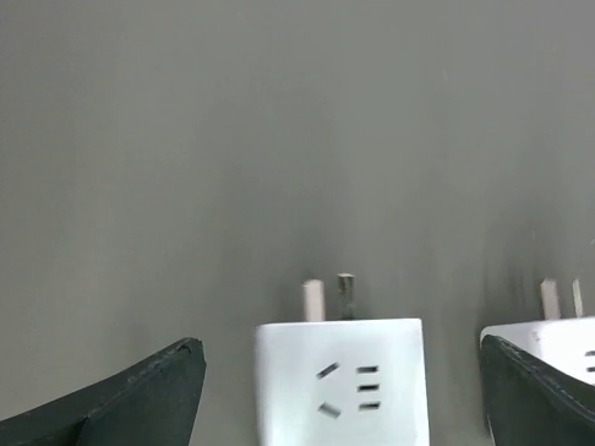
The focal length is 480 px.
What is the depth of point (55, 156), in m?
0.216
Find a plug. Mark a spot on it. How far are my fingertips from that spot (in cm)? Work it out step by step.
Where the fingertips would meet: at (339, 349), depth ≈ 14.9 cm
Plug: at (343, 412), depth ≈ 16.8 cm
Forward = object depth - fingertip depth = 16.8 - 14.9 = 1.9 cm
Right of the fingertips ≈ 0.1 cm
Down from the fingertips ≈ 2.5 cm
Total distance = √(forward² + right² + down²) = √(1.9² + 0.1² + 2.5²) = 3.1 cm
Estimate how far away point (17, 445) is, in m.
0.069
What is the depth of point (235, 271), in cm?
22.5
